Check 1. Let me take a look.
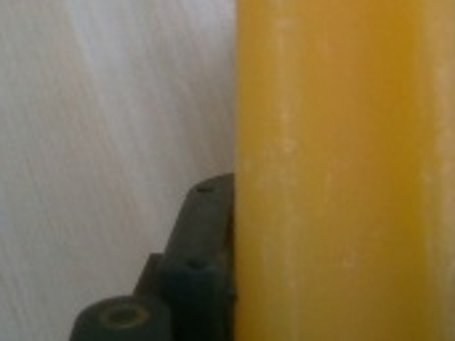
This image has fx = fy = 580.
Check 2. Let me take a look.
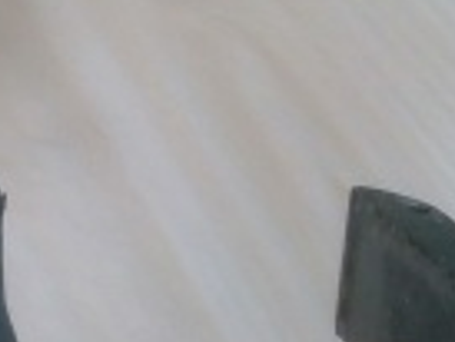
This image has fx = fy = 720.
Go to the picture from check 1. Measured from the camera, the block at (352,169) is 0.072 m away.
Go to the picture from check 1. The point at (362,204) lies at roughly 0.072 m from the camera.
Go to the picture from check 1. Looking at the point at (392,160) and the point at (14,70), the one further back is the point at (14,70).
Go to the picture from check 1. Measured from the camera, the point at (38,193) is 0.145 m away.
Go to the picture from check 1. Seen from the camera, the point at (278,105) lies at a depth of 0.075 m.
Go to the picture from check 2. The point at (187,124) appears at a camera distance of 0.265 m.
